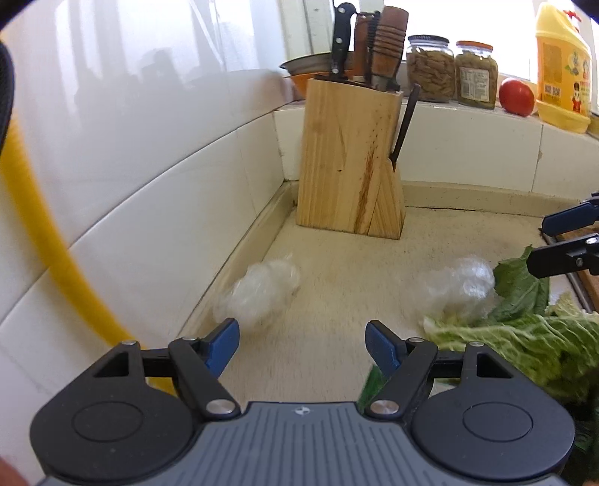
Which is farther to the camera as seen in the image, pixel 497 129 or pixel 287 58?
pixel 287 58

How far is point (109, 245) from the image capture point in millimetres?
159

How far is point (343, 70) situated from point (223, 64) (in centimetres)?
14.4

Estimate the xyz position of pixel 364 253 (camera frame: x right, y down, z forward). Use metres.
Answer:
(0.082, -0.008, 0.357)

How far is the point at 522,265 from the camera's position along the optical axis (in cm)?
23.4

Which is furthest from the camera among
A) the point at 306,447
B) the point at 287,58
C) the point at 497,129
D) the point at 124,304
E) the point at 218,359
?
the point at 287,58

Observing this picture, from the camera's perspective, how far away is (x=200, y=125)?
9.61 inches

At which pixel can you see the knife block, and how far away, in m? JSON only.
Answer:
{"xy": [348, 165], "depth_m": 0.334}

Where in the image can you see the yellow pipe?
(56, 262)

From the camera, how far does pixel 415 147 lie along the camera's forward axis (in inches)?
15.27

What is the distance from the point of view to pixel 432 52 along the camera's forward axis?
0.995 ft

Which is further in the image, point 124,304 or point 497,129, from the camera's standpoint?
point 497,129

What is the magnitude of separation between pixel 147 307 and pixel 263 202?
249 mm

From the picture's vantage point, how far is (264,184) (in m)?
0.41

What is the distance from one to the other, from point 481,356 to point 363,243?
0.992 feet

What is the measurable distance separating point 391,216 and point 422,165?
0.13 meters

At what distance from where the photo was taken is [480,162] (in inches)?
14.38

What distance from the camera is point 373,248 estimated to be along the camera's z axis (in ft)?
1.19

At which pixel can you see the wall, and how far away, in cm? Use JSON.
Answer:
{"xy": [212, 230], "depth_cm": 28.6}

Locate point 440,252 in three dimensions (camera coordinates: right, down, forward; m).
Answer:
(0.183, -0.010, 0.337)
